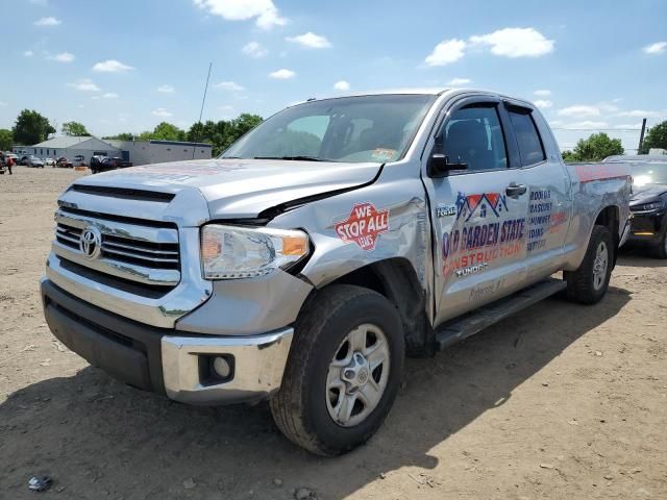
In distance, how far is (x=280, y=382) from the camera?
230cm

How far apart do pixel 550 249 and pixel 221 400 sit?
10.5 ft

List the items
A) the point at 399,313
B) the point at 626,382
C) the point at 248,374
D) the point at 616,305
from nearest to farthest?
the point at 248,374
the point at 399,313
the point at 626,382
the point at 616,305

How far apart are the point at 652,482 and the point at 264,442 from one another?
1931 mm

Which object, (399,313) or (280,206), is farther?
(399,313)

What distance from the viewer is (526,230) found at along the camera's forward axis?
12.9 feet

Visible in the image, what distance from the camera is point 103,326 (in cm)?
244

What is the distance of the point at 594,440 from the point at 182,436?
88.8 inches

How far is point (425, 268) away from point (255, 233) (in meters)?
1.14

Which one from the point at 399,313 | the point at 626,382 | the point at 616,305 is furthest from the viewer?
the point at 616,305

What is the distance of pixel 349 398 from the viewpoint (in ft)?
8.70

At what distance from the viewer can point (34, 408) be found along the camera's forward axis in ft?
10.3

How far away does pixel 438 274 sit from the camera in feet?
10.0

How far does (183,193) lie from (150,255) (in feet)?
1.02

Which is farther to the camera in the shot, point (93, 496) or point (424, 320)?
point (424, 320)

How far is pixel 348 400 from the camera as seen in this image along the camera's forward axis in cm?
264

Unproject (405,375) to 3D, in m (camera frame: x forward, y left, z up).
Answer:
(3.73, -0.51, -0.89)

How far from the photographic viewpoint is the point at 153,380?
88.5 inches

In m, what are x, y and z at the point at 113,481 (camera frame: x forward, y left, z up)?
(2.47, 1.03, -1.08)

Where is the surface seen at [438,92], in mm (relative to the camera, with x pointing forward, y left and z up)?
(3488, -692, 1043)

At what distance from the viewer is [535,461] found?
8.82 ft

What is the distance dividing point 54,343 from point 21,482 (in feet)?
5.98

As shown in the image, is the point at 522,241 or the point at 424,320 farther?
the point at 522,241
